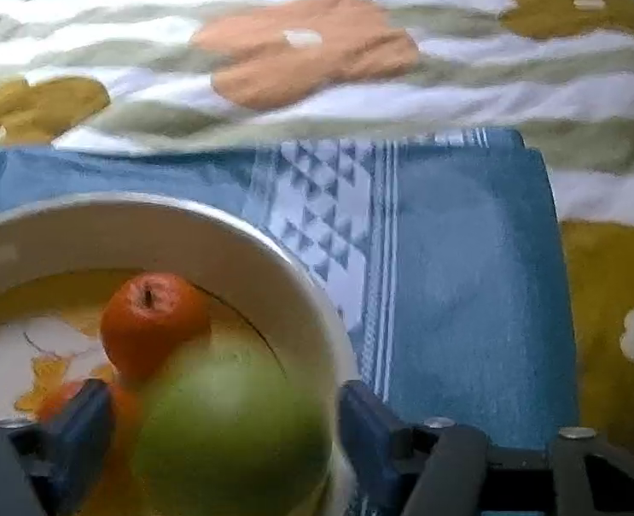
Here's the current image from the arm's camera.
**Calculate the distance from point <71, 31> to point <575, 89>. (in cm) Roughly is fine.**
~72 centimeters

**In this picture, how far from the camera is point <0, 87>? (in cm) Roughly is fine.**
~78 centimeters

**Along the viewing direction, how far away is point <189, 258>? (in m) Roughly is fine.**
~0.26 meters

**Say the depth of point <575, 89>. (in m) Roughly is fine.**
~0.67 meters

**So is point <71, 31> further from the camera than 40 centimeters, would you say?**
Yes

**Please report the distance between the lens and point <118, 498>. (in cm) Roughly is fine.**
~20 centimeters

